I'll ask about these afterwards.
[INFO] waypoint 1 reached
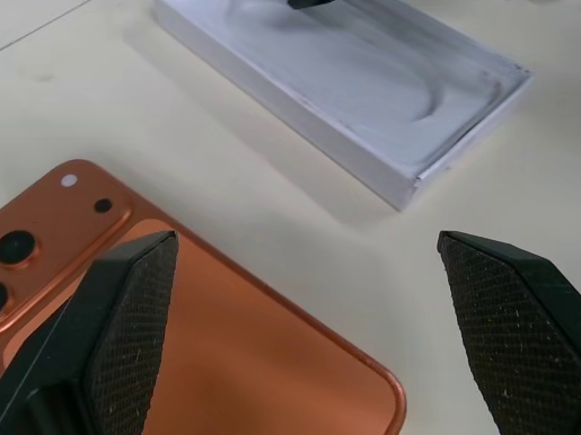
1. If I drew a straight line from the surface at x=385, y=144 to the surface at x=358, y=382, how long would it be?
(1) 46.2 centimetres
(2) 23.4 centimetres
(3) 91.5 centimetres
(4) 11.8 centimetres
4
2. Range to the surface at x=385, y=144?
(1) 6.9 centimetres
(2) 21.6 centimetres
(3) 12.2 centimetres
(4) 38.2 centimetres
2
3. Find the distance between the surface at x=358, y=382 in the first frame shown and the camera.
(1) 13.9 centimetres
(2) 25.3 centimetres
1
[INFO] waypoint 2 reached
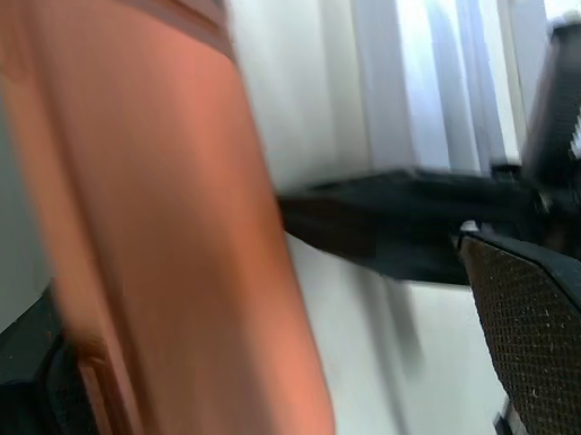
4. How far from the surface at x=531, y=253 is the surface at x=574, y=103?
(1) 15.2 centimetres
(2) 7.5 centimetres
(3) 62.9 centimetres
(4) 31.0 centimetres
2
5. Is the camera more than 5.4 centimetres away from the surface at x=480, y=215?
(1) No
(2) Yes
2
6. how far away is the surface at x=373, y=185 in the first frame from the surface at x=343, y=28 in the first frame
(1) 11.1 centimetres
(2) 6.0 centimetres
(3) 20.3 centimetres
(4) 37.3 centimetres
1
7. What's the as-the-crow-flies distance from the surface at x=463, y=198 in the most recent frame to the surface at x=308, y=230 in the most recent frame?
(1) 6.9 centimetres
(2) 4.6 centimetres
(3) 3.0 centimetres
2
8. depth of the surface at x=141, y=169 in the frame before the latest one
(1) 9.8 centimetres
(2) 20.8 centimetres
2
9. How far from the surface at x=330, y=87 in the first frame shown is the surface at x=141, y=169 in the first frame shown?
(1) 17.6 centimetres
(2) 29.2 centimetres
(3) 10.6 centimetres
3
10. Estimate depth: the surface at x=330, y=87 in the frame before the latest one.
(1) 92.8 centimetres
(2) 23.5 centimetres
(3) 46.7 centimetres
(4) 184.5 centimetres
2
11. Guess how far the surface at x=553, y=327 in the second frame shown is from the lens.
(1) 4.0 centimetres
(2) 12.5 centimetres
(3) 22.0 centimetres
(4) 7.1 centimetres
4
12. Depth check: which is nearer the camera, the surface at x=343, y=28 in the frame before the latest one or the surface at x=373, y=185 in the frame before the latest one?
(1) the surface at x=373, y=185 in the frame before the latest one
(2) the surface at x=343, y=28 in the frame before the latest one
1
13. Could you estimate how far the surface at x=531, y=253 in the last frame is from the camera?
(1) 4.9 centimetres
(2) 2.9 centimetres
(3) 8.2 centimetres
3
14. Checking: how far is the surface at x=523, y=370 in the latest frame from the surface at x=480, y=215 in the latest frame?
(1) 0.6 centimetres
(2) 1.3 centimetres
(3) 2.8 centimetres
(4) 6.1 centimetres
4
